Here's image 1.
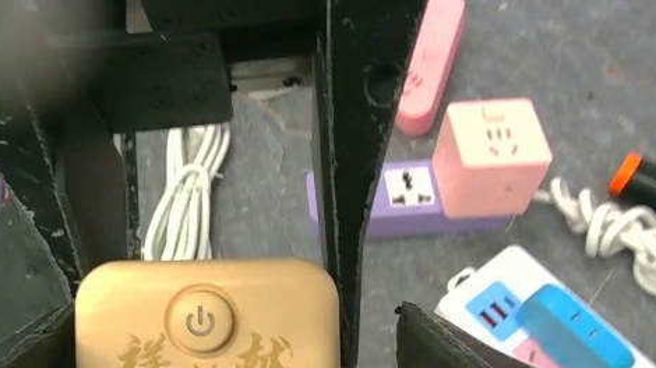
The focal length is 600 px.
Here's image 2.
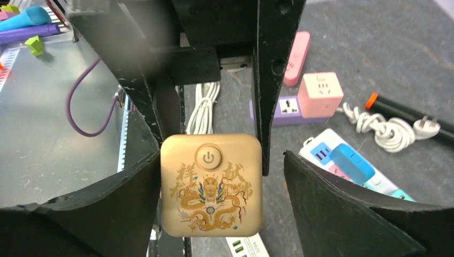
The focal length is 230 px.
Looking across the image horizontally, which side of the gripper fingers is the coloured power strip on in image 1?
right
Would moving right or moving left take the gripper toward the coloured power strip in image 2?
right
